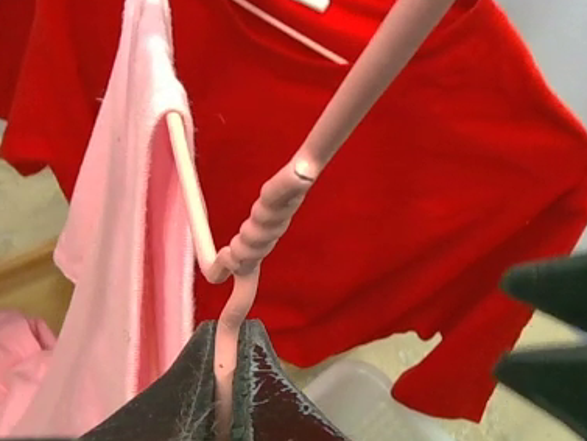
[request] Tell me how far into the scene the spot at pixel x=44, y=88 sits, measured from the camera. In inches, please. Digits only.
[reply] 18.5
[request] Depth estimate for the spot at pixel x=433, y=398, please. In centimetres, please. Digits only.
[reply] 47.9
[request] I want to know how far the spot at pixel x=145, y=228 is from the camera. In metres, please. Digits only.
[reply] 0.180
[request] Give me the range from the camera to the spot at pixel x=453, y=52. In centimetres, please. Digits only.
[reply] 35.0
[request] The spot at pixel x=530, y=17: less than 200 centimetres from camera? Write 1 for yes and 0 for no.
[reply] 1
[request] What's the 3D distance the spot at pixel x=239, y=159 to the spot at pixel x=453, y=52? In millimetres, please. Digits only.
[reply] 192
